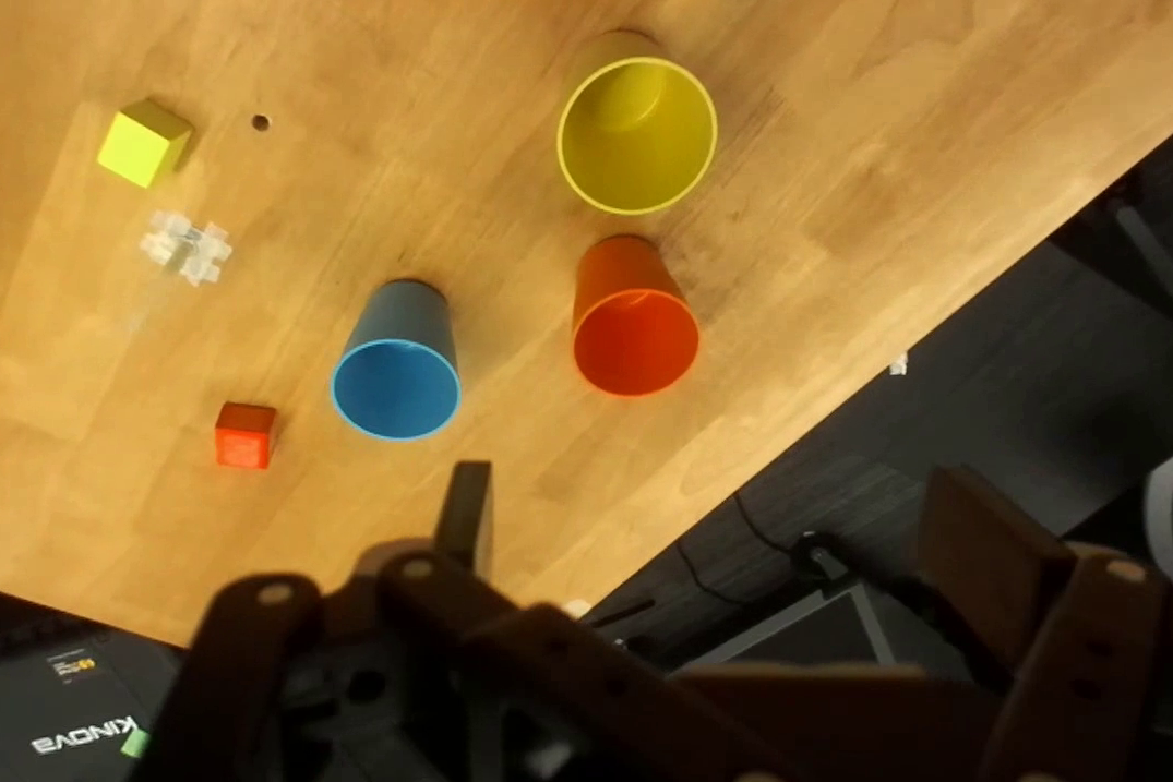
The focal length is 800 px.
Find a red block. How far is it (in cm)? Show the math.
Pixel: (243, 433)
Edges: (240, 468), (247, 405)
Size in pixels = √((247 − 240)² + (468 − 405)²) = 63 px
Physical size ≈ 4.7 cm
Depth = focal length × physical size ÷ size in pixels = 800 × 4.7 ÷ 63 = 59.7 cm
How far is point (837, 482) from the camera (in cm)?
165.7
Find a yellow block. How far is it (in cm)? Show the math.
Pixel: (144, 142)
Edges: (124, 179), (163, 107)
Size in pixels = √((163 − 124)² + (179 − 107)²) = 82 px
Physical size ≈ 4.5 cm
Depth = focal length × physical size ÷ size in pixels = 800 × 4.5 ÷ 82 = 43.9 cm
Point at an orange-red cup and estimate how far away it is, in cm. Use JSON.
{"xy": [635, 340], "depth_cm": 51.1}
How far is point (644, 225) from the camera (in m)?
0.507
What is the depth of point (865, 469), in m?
1.633
